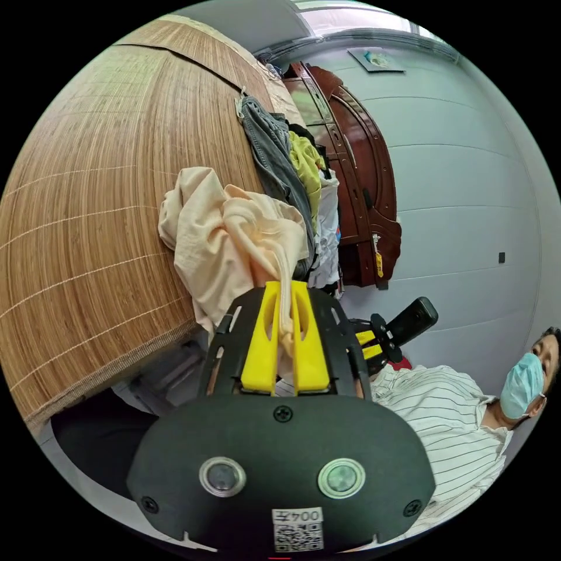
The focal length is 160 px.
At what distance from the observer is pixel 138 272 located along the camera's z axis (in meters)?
0.18

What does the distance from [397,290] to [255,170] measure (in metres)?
1.70

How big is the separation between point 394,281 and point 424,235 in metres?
0.56

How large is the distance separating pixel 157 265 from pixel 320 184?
64.1cm

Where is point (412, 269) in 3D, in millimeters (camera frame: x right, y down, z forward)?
(1309, -172, 1354)

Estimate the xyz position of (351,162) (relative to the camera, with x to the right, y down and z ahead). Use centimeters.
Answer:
(57.6, -104.0, 108.4)

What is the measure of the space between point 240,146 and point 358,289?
64.38 inches

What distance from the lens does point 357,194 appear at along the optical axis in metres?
1.15

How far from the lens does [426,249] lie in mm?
1235

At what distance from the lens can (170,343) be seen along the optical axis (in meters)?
0.20

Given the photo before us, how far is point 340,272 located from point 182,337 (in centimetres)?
128.0

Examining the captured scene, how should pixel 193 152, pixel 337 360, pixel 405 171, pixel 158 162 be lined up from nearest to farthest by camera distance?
1. pixel 337 360
2. pixel 158 162
3. pixel 193 152
4. pixel 405 171

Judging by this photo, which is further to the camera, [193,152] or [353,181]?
[353,181]

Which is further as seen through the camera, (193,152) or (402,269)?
(402,269)

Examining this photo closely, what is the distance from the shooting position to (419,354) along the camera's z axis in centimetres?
155.6

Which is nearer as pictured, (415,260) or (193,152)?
(193,152)

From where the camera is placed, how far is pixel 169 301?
216 mm

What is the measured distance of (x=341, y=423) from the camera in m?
0.04

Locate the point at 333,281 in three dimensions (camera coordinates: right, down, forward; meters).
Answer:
(0.368, -0.031, 1.155)

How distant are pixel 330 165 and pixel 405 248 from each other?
1048 millimetres

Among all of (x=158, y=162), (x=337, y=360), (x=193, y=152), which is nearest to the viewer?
(x=337, y=360)

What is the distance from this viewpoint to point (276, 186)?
0.49m

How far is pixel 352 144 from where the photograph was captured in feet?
3.57
